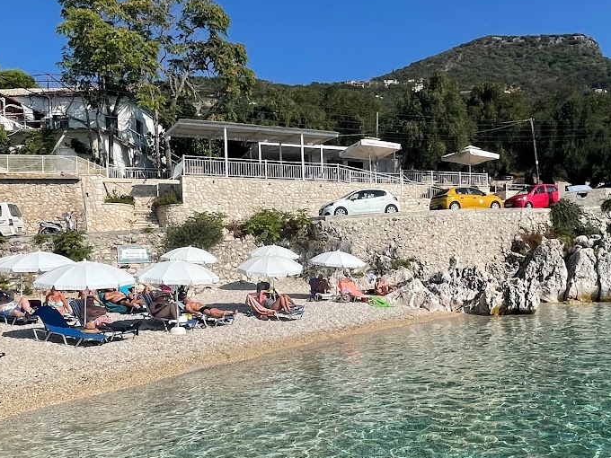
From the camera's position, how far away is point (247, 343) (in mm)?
16403

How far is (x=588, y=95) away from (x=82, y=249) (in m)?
49.9

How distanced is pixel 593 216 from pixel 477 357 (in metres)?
20.5

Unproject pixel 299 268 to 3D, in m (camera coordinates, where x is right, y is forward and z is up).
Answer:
(-0.06, 19.77, -1.36)

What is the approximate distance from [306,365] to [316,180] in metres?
17.0

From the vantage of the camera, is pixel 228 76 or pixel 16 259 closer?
pixel 16 259

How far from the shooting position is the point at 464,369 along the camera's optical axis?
44.8 feet

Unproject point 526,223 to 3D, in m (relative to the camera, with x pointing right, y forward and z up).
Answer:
(11.27, 29.56, 0.24)

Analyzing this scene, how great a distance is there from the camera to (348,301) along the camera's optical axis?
22.9 m

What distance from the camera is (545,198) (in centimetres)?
3070

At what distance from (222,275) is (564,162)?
30.6 m

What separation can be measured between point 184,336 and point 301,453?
8.76 metres

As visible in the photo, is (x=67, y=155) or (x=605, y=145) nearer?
(x=67, y=155)

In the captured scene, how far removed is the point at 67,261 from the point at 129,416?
21.3 feet

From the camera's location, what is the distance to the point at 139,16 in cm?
3736

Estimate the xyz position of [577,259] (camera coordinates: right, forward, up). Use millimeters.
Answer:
(12463, 26228, -1446)

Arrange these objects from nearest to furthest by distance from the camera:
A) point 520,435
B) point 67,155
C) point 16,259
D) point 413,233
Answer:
point 520,435, point 16,259, point 413,233, point 67,155

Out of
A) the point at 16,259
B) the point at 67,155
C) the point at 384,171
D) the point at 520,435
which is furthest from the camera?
the point at 384,171

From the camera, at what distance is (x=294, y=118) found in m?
49.9

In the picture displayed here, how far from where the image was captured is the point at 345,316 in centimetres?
2026

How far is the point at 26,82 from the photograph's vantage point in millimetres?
48996

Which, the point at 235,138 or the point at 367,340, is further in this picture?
the point at 235,138

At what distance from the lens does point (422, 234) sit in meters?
26.9
